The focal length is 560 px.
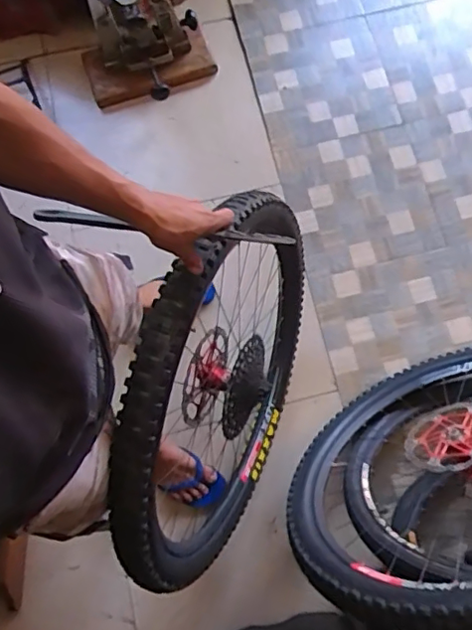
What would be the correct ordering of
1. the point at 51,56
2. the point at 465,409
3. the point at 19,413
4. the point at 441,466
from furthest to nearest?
1. the point at 51,56
2. the point at 465,409
3. the point at 441,466
4. the point at 19,413

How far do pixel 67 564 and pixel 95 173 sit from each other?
1100 millimetres

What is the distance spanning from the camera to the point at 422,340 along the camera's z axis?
1.456 m

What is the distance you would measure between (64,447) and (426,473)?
2.975 feet

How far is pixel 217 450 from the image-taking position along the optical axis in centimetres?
111.0

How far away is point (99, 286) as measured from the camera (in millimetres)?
777

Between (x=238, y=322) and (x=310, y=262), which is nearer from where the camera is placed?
(x=238, y=322)

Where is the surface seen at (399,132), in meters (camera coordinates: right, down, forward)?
(0.475, -0.529, 1.551)

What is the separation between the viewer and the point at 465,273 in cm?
146.9

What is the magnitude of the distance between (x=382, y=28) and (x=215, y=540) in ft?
4.963

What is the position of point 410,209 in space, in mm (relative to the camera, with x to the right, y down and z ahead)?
(494, -299, 1519)

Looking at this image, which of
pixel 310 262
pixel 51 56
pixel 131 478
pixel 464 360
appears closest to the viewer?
pixel 131 478

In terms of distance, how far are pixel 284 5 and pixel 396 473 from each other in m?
1.428

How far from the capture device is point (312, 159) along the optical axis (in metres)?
1.548

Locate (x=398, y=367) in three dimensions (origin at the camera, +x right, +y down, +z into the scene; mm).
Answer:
(418, 132, 1401)

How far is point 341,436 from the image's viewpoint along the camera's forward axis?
1.292 meters

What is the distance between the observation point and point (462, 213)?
1.504 metres

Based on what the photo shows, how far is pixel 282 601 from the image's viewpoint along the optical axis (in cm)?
133.4

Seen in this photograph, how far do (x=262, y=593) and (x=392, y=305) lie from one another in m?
0.768

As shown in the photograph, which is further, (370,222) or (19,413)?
(370,222)

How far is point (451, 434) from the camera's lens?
3.438 ft

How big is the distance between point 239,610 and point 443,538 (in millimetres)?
512

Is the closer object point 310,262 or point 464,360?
point 464,360
